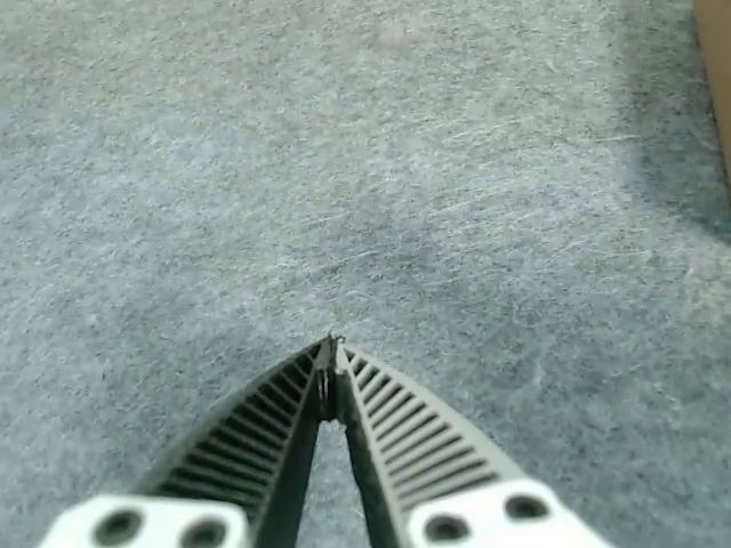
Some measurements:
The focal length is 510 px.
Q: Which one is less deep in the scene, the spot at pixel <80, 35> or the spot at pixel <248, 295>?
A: The spot at pixel <248, 295>.
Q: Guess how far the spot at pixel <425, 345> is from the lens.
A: Somewhere near 20.3 cm.
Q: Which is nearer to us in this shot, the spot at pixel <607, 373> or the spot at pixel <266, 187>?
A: I'd say the spot at pixel <607, 373>.
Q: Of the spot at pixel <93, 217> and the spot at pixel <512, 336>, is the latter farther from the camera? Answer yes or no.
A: No.
